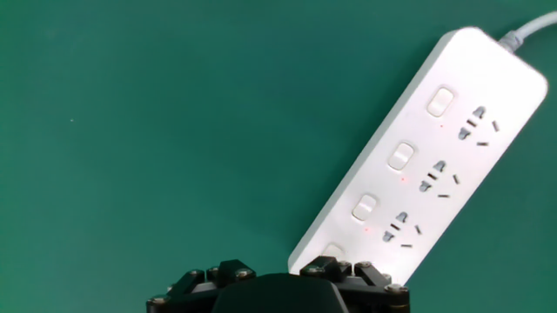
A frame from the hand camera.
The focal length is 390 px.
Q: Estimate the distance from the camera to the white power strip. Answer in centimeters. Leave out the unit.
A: 25.2
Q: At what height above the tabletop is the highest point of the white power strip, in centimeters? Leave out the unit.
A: 2.7
